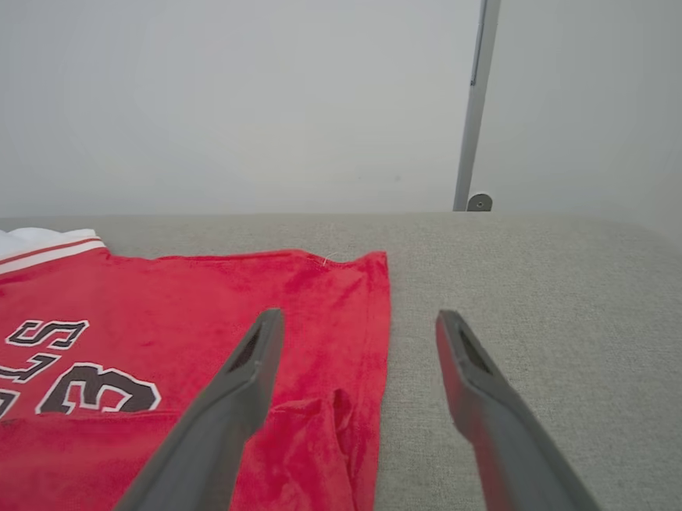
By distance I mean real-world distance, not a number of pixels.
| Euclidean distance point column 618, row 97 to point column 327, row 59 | 43 cm |
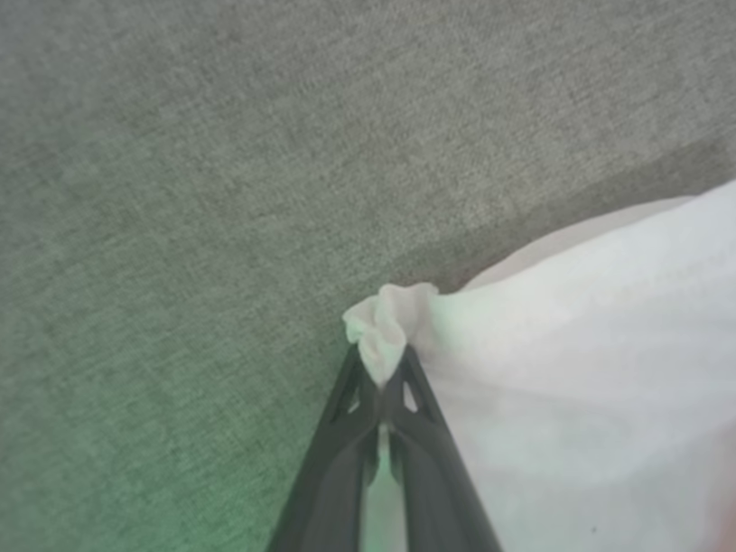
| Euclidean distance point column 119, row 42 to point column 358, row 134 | 5 cm |
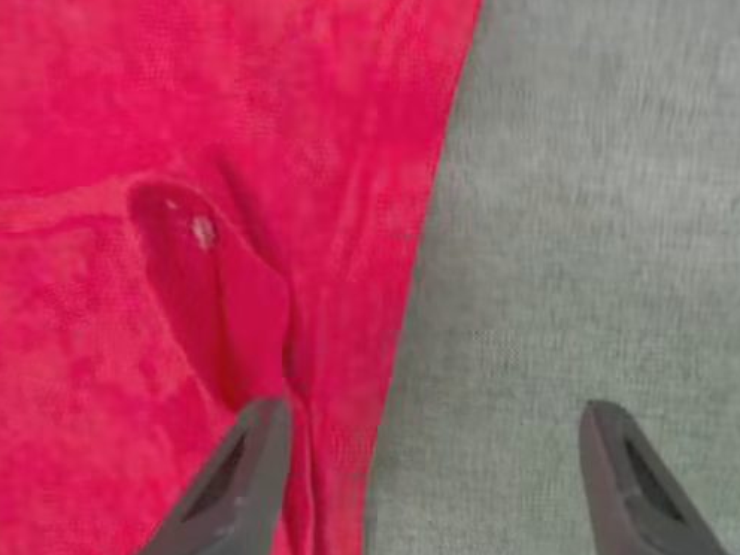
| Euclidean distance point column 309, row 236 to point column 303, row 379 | 3 cm |
